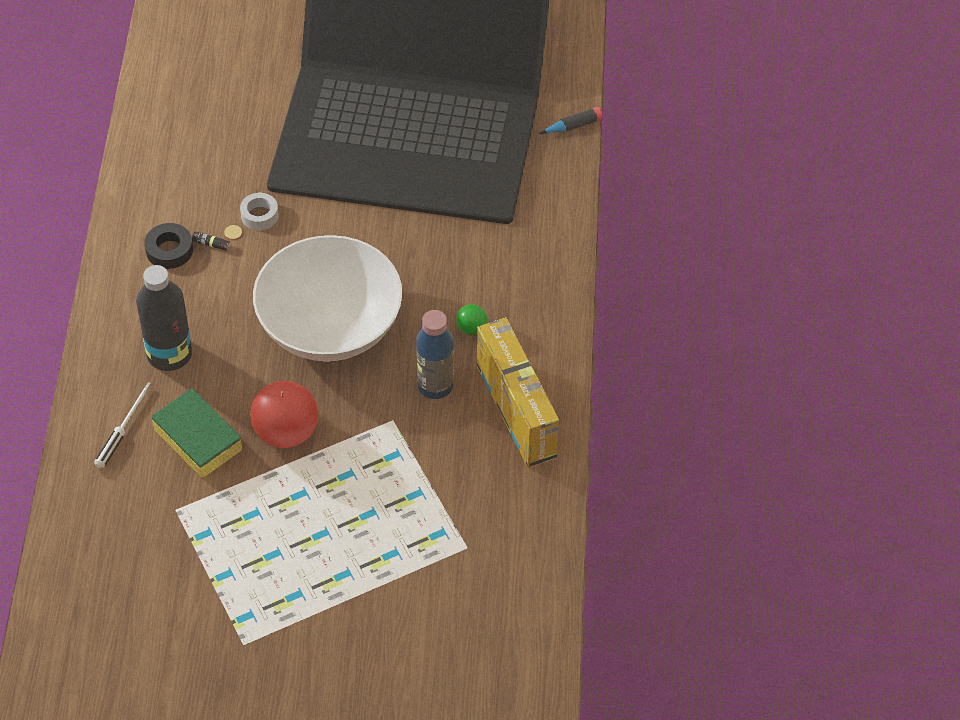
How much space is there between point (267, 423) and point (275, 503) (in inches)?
3.91

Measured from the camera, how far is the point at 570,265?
301.1cm

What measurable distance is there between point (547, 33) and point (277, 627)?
3.371ft

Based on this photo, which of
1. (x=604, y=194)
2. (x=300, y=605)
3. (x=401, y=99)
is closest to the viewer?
(x=300, y=605)

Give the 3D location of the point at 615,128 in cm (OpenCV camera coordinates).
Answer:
(24.7, -42.1, 411.8)

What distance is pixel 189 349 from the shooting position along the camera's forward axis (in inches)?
114.33

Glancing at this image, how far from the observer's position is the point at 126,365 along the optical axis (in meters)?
2.911

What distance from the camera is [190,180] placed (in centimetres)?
309.2

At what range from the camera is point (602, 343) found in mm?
3837

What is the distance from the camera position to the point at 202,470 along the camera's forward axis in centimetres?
279.7

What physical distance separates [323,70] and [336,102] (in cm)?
6.5

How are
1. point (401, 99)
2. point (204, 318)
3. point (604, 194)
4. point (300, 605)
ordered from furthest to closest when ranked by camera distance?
point (604, 194), point (401, 99), point (204, 318), point (300, 605)

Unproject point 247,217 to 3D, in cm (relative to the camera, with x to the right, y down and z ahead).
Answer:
(-31.1, -19.1, 303.0)

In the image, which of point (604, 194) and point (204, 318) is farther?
point (604, 194)

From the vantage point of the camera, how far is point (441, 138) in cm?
312.2

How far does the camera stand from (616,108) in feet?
13.604

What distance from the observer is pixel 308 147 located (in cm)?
311.2

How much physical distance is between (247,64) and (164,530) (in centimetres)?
77.5

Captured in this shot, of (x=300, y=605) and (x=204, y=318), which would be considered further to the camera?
(x=204, y=318)

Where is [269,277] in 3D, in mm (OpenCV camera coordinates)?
(-273, -107, 2933)

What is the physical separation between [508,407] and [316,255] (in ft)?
1.142

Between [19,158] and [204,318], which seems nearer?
[204,318]

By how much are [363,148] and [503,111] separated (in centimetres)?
20.5
